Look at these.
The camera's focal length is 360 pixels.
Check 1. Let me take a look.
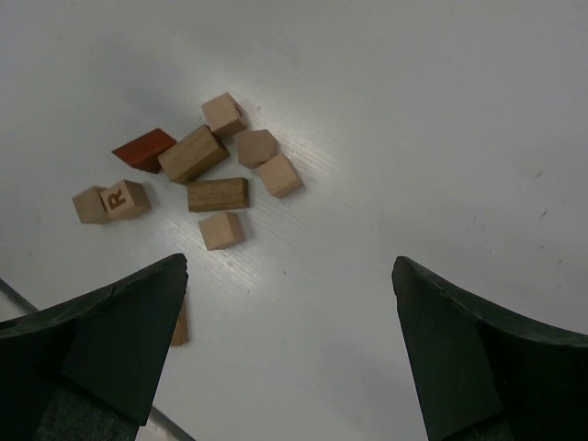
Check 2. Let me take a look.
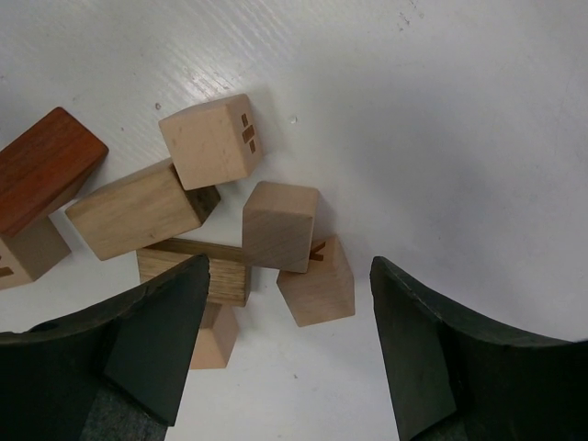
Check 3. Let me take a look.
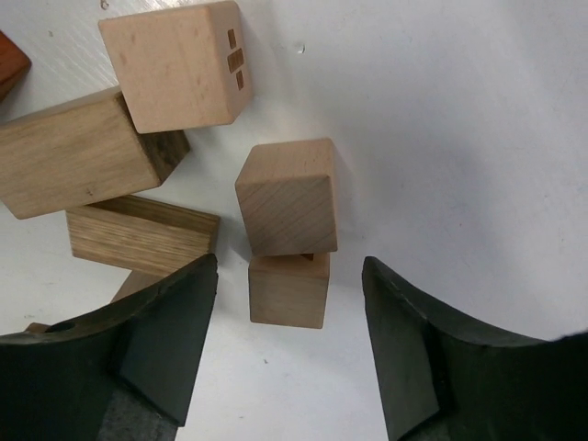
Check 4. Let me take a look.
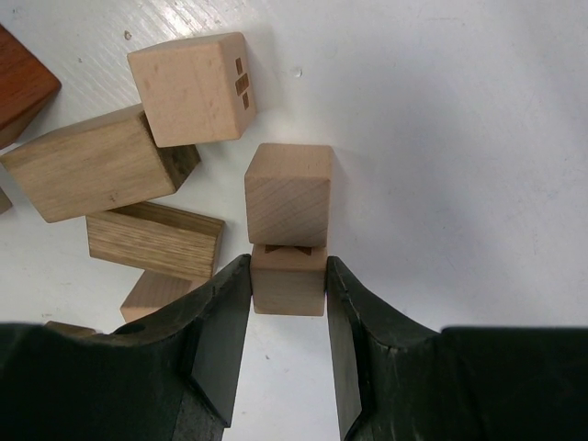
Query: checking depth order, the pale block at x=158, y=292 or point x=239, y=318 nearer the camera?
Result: Point x=239, y=318.
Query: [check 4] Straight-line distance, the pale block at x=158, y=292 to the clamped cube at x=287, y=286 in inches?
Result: 2.7 inches.
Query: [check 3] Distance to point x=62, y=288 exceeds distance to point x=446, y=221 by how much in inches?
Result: 1.6 inches.
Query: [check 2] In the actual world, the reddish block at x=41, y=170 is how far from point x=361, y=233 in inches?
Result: 6.1 inches.
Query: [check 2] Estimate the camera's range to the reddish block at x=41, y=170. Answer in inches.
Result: 6.5 inches.
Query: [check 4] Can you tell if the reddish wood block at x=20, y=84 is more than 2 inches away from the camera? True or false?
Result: True.
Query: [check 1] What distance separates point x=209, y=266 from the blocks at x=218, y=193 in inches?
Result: 3.0 inches.
